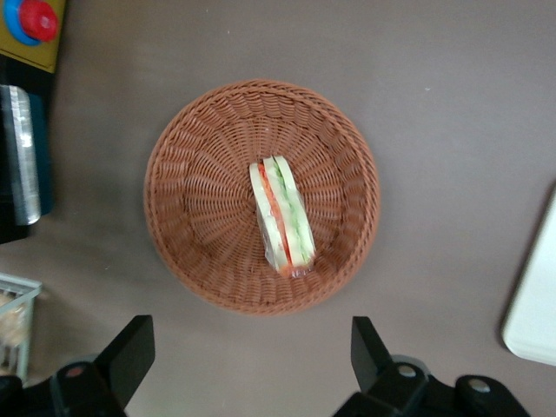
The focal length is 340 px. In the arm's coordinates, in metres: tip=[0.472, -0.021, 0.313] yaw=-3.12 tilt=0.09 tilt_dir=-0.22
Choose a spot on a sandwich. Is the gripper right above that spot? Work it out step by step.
Sandwich: at (281, 216)
Where the gripper would land: (284, 233)
Error right in the image ~ -0.003 m
Error up in the image ~ 0.016 m
Image right, in the arm's axes = (cos(yaw), sin(yaw)) = (cos(-3.12), sin(-3.12)) = (-1.000, -0.022)
Image up, in the arm's axes = (-sin(yaw), cos(yaw)) = (0.022, -1.000)
Move = error right * image right + error up * image up = -0.003 * (-1.000, -0.022) + 0.016 * (0.022, -1.000) = (0.003, -0.016) m
Target = tip + move = (0.472, -0.021) + (0.003, -0.016) = (0.475, -0.037) m
Distance to move = sqrt(0.003**2 + (-0.016)**2) = 0.016 m
Lined up (within 0.02 m)? 0.016 < 0.02, so yes
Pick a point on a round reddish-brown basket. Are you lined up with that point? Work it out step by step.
Round reddish-brown basket: at (200, 182)
Where the gripper would land: (284, 233)
Error right in the image ~ -0.120 m
Error up in the image ~ 0.051 m
Image right, in the arm's axes = (cos(yaw), sin(yaw)) = (cos(-3.12), sin(-3.12)) = (-1.000, -0.022)
Image up, in the arm's axes = (-sin(yaw), cos(yaw)) = (0.022, -1.000)
Move = error right * image right + error up * image up = -0.120 * (-1.000, -0.022) + 0.051 * (0.022, -1.000) = (0.121, -0.048) m
Target = tip + move = (0.472, -0.021) + (0.121, -0.048) = (0.593, -0.069) m
Distance to move = sqrt(0.121**2 + (-0.048)**2) = 0.130 m
Lined up (within 0.02 m)? 0.130 >= 0.02, so no
